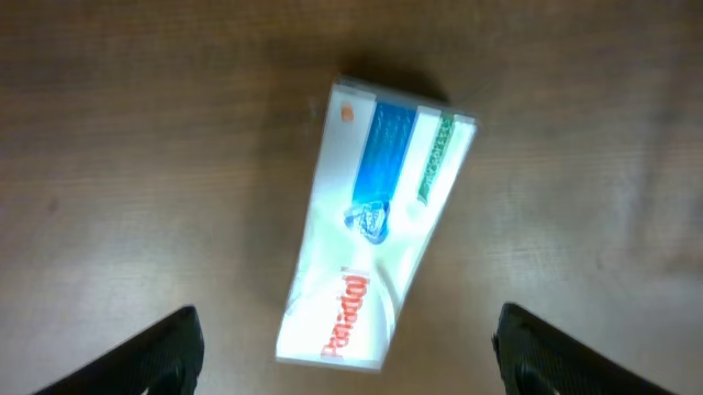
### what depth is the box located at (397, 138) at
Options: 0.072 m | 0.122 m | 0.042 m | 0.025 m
0.122 m

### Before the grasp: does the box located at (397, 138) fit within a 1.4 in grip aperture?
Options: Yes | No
No

